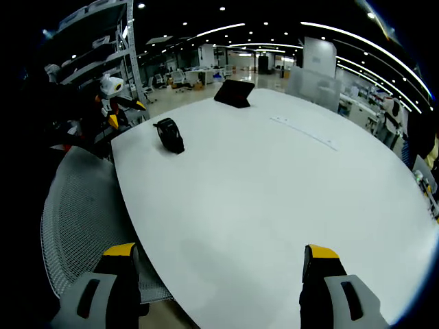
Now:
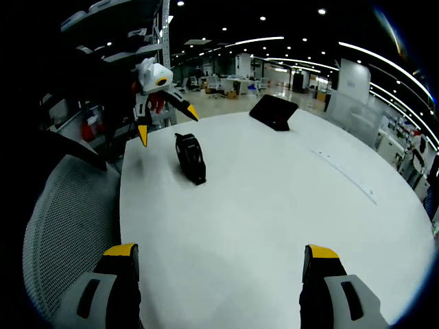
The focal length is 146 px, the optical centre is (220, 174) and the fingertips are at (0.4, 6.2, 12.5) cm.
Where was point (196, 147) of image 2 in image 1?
[174, 125]
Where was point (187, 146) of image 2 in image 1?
[167, 125]
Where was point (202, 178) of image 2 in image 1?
[181, 148]
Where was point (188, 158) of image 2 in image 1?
[169, 134]
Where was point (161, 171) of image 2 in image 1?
[147, 151]
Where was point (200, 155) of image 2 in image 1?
[177, 131]
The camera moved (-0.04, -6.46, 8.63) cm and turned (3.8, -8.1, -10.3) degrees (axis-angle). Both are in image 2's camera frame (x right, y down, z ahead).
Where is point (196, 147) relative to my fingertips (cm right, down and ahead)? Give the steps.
Match in image 1: (174, 125)
Lens distortion: too large to triangulate
Depth by eye ≈ 29.8 cm
Right of the camera ≈ -5.1 cm
Down from the camera ≈ -5.7 cm
From the fingertips = (right, down, depth) − fingertips = (-5.1, -5.7, 29.8) − (0.4, 6.2, 12.5) = (-5.5, -11.9, 17.3) cm
Would the fingertips close on that exact spot? no
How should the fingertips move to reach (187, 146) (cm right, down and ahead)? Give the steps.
Match in image 1: (167, 125)
Lens distortion: too large to triangulate
Depth by eye ≈ 29.3 cm
Right of the camera ≈ -6.9 cm
Down from the camera ≈ -6.0 cm
From the fingertips = (right, down, depth) − fingertips = (-6.9, -6.0, 29.3) − (0.4, 6.2, 12.5) = (-7.3, -12.2, 16.8) cm
Would the fingertips close on that exact spot? no
